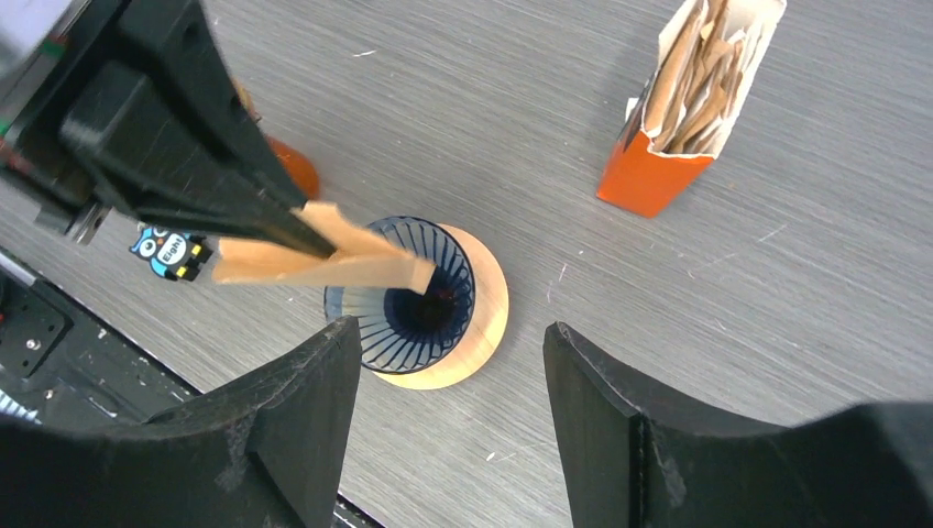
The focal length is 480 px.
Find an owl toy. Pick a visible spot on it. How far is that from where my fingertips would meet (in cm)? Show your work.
Where the fingertips would meet: pixel (451, 327), depth: about 14.9 cm
Owl toy: pixel (173, 250), depth: about 46.0 cm
Forward = object depth - fingertip depth = 46.0 - 14.9 = 31.1 cm
Right of the fingertips: about -27.7 cm
Down from the fingertips: about -3.7 cm
Straight-line distance = sqrt(forward^2 + right^2 + down^2) = sqrt(31.1^2 + (-27.7)^2 + (-3.7)^2) = 41.8 cm
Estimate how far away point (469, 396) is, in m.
0.415
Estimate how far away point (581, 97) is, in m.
0.464
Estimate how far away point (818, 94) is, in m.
0.437
